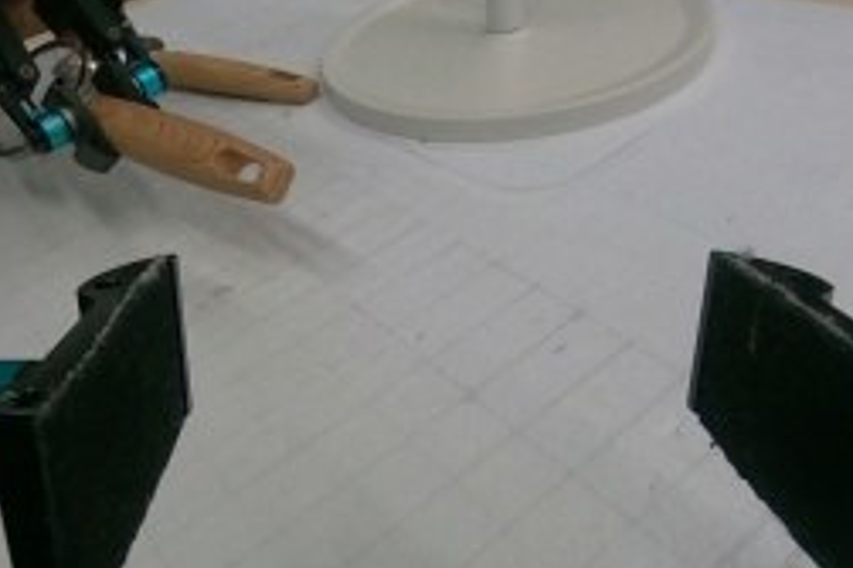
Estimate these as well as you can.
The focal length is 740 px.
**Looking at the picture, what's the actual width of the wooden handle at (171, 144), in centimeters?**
2.1 centimeters

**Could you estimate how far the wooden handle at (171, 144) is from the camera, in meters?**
0.276 meters

